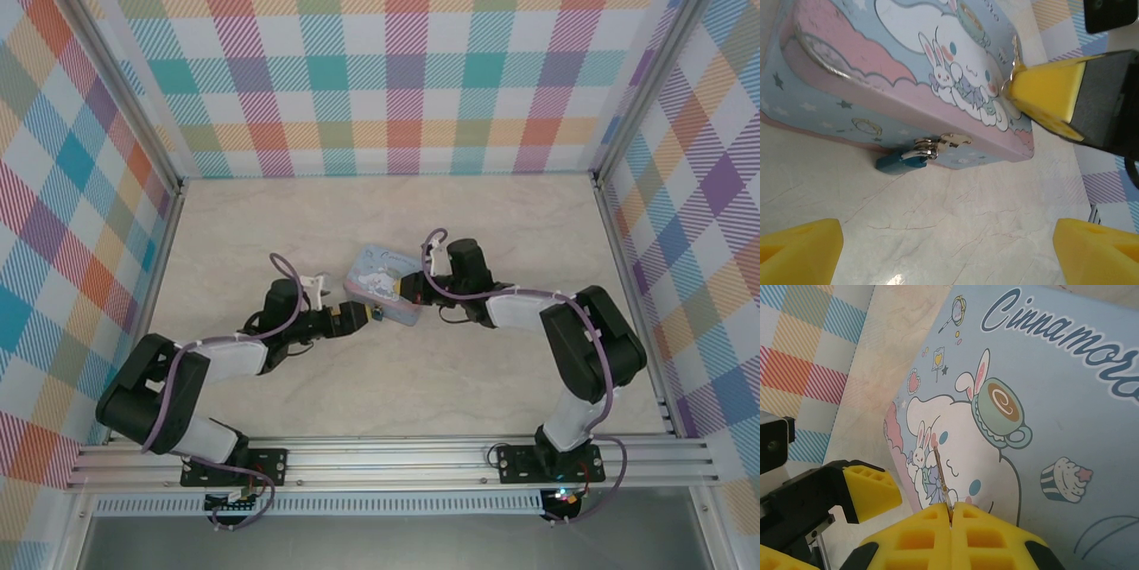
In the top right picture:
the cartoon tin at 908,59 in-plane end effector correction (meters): left 0.02, up 0.06
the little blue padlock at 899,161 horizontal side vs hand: left
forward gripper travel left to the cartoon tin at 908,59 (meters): 0.04
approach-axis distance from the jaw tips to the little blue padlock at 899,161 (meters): 0.06
